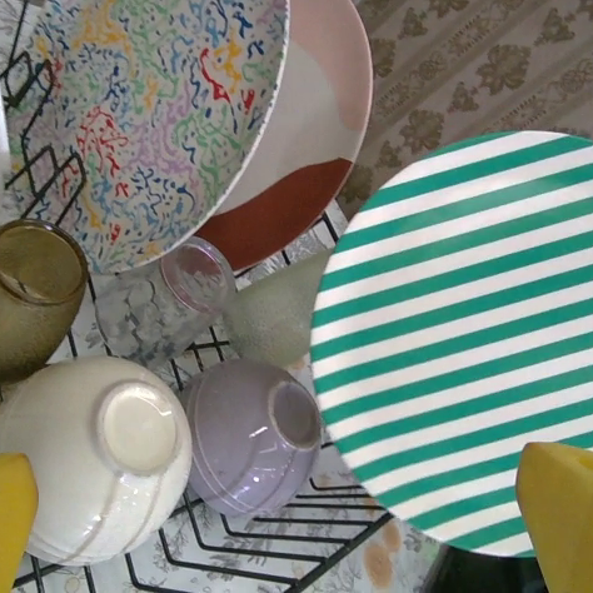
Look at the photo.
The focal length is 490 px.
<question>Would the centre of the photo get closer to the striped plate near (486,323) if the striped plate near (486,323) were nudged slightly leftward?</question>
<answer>yes</answer>
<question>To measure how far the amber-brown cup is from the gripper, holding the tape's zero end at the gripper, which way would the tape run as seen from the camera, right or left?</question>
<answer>left</answer>
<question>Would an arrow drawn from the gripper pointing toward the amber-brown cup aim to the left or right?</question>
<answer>left</answer>
